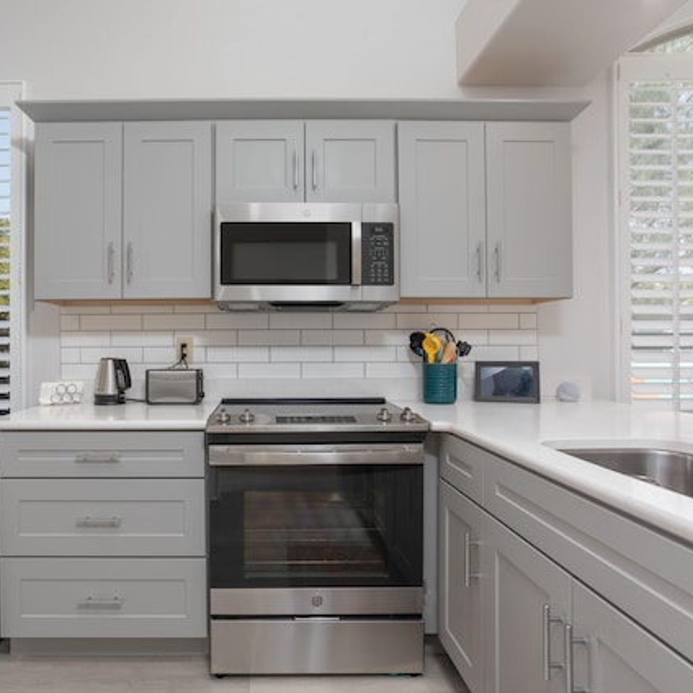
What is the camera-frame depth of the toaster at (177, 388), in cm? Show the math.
Opposite edges: (144, 387), (203, 386)
True size across the line of sight: about 25.2 cm
Apparent size = sqrt((203 - 144)^2 + (387 - 386)^2) = 59 px
Focal length: about 560 px
Depth = focal length * true size / apparent size = 560 * 25.2 / 59 = 239.2 cm
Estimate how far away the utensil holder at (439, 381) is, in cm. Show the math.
Opposite edges: (439, 362), (439, 404)
True size across the line of sight: about 18.0 cm
Apparent size = 404 - 362 = 42 px
Depth = focal length * true size / apparent size = 560 * 18.0 / 42 = 240.0 cm
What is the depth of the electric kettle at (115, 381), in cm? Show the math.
Opposite edges: (112, 357), (112, 405)
True size across the line of sight: about 20.3 cm
Apparent size = 405 - 357 = 48 px
Depth = focal length * true size / apparent size = 560 * 20.3 / 48 = 236.8 cm
